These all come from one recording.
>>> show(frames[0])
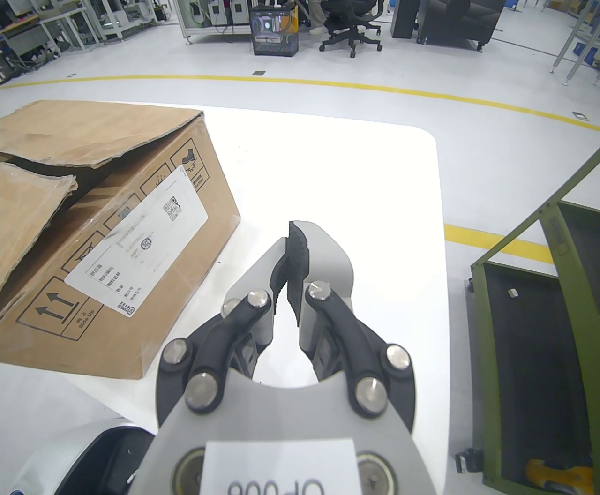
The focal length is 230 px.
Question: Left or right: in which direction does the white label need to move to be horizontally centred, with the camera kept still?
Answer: Right

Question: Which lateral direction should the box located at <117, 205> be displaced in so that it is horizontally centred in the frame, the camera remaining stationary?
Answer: Right

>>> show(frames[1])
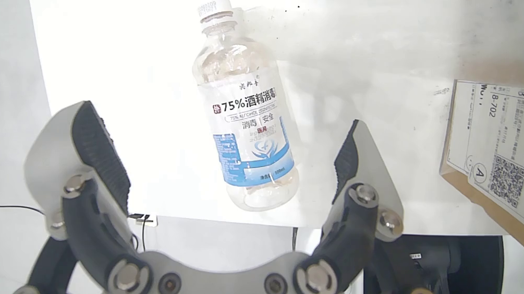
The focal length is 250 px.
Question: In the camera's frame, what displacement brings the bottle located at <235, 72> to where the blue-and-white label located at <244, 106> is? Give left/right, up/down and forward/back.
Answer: Right 7 millimeters, down 25 millimeters and forward 2 millimeters

